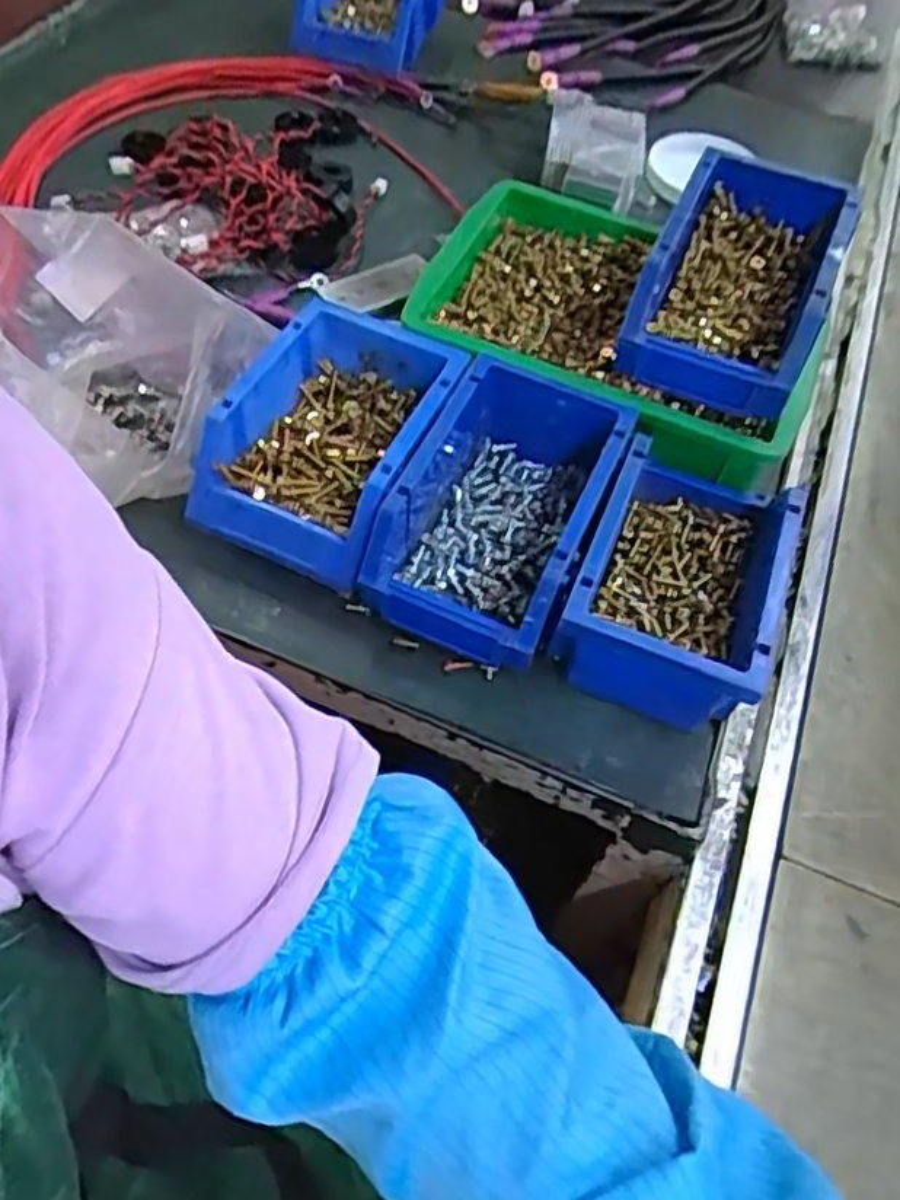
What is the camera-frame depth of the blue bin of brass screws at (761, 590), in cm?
48.5
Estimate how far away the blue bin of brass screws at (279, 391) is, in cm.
51.0
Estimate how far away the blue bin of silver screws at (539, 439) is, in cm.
50.0
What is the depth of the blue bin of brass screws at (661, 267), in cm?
53.0
